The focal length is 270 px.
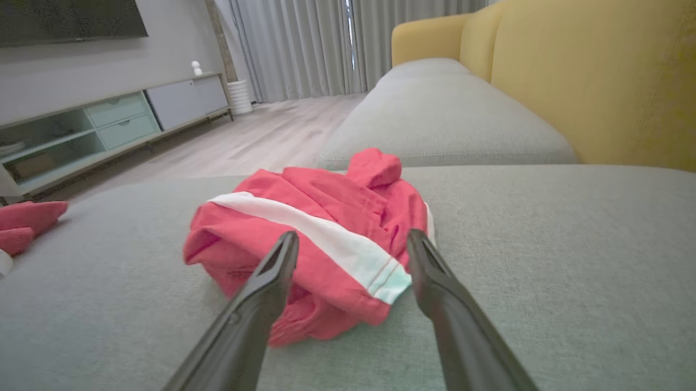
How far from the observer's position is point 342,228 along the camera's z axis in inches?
6.76

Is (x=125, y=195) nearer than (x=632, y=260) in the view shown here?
No

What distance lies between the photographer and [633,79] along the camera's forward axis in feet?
1.338

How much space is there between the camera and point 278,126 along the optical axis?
243.8 centimetres

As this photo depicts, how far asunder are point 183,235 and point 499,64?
4.645ft

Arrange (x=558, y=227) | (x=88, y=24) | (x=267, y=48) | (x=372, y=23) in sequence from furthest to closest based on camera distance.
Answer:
(x=267, y=48)
(x=372, y=23)
(x=88, y=24)
(x=558, y=227)

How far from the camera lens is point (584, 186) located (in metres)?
0.300

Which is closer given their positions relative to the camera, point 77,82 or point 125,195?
point 125,195

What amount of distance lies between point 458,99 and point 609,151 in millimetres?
426

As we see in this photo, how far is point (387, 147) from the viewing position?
0.581 metres

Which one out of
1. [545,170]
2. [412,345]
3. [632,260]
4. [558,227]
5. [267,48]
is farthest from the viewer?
[267,48]

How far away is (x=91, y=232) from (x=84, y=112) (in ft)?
6.397

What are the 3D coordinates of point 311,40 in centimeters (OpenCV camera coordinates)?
(-46.1, -219.1, 328.8)

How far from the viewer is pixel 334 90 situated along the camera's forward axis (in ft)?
11.606

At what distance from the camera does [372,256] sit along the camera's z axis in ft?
0.525

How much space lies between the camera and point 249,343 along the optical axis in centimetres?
7.0

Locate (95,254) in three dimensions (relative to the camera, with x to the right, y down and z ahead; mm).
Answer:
(-293, 44, 301)

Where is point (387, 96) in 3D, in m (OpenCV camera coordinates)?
(0.141, -0.434, 0.966)

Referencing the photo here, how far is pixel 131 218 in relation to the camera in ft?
1.205

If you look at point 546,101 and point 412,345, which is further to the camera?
point 546,101

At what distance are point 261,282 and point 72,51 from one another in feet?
9.270

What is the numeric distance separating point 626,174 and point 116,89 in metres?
2.991

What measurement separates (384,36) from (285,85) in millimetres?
1422
